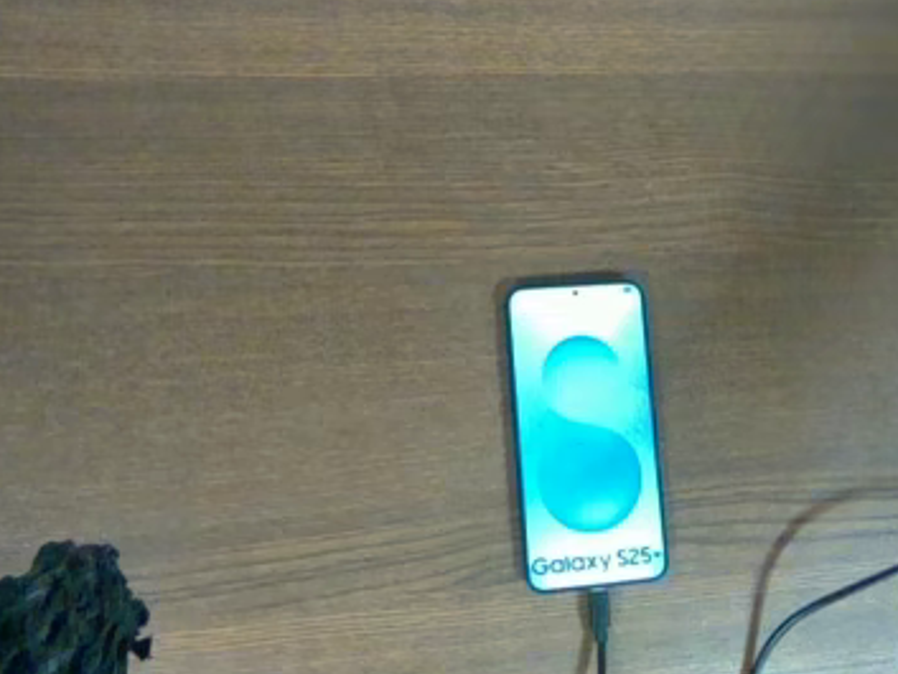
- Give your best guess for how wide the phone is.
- about 7.8 centimetres
